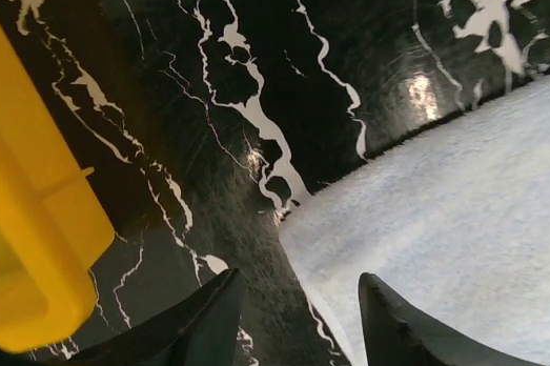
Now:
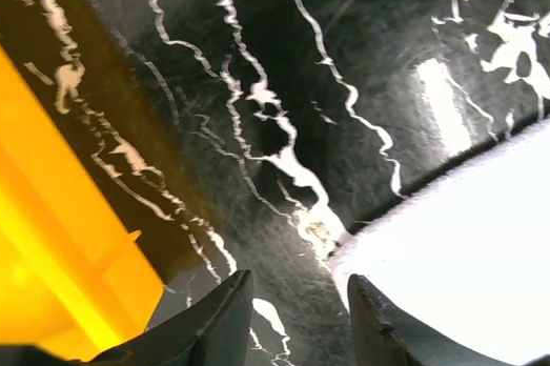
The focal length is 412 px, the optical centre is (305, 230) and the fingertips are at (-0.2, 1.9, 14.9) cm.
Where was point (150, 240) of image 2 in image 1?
[104, 180]
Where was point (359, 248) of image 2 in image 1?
[318, 210]
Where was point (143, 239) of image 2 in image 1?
[96, 177]
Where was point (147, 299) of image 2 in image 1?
[94, 239]
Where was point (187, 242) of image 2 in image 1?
[145, 188]
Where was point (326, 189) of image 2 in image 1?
[290, 145]
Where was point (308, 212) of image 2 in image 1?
[270, 168]
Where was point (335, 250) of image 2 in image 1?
[294, 210]
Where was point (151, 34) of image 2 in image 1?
out of view
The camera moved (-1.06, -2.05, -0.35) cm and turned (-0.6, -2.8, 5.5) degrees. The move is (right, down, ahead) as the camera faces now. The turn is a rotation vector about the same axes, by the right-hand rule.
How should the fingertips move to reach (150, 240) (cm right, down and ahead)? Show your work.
In image 1: (104, 180)
Lens distortion: small
Without the rotation = (104, 180) rotated by (0.6, 2.8, -5.5) degrees = (124, 195)
Disparity in y = 195 - 240 = -45 px
Pixels from centre = 195 - 230 = -35 px
Depth = (focal length × move down - pixels from centre × move ahead) / disparity = (412 × (-2.05) - (-35) × (-0.35)) / (-45) = (-844.6 - 12.25) / (-45) = -856.85 / (-45) = 19.0 cm
Right of the camera = (x - centre x) × depth / focal length = (150 - 305) × 19.0 / 412 = -7.1 cm
Down from the camera = (y - centre y) × depth / focal length = (240 - 230) × 19.0 / 412 = 0.5 cm
From the fingertips = (right, down, depth) - fingertips = (-7.1, 0.5, 19.0) - (-0.2, 1.9, 14.9) = (-6.9, -1.4, 4.1) cm
Would the fingertips close on that exact spot? no
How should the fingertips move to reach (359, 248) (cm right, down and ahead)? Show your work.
In image 1: (318, 210)
Lens distortion: small
Without the rotation = (318, 210) rotated by (0.6, 2.8, -5.5) degrees = (336, 203)
Disparity in y = 203 - 248 = -45 px
Pixels from centre = 203 - 230 = -27 px
Depth = (focal length × move down - pixels from centre × move ahead) / disparity = (412 × (-2.05) - (-27) × (-0.35)) / (-45) = (-844.6 - 9.45) / (-45) = -854.05 / (-45) = 19.0 cm
Right of the camera = (x - centre x) × depth / focal length = (359 - 305) × 19.0 / 412 = 2.5 cm
Down from the camera = (y - centre y) × depth / focal length = (248 - 230) × 19.0 / 412 = 0.8 cm
From the fingertips = (right, down, depth) - fingertips = (2.5, 0.8, 19.0) - (-0.2, 1.9, 14.9) = (2.7, -1.1, 4.1) cm
Would the fingertips close on that exact spot? no
